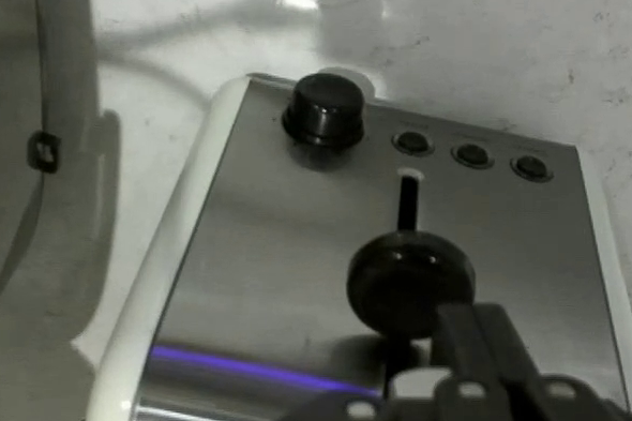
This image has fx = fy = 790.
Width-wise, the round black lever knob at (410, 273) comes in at 3.1 cm.
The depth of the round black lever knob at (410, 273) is 19.2 cm.
